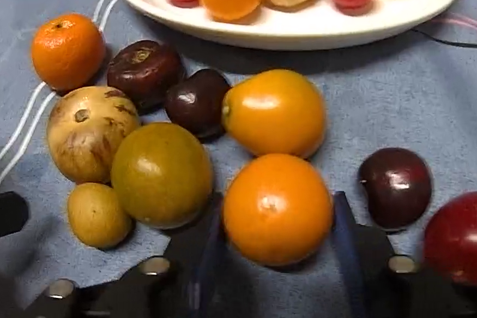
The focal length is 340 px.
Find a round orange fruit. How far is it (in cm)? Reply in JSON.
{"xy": [277, 209], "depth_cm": 9.8}
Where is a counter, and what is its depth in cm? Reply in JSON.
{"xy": [476, 111], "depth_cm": 15.2}
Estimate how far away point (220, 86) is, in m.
0.14
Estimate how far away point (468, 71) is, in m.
0.17
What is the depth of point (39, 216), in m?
0.12
